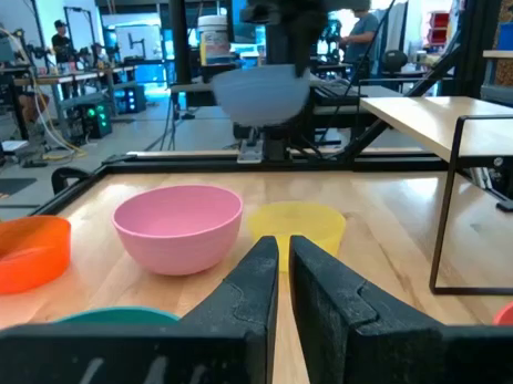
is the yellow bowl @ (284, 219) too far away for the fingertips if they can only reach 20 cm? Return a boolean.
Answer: true
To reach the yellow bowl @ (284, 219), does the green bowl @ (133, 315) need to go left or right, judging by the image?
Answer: right
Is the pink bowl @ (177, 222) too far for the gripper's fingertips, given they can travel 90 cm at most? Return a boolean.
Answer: false
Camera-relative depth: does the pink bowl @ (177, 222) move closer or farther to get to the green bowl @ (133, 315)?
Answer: closer
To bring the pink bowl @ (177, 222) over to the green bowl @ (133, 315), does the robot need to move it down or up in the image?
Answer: down
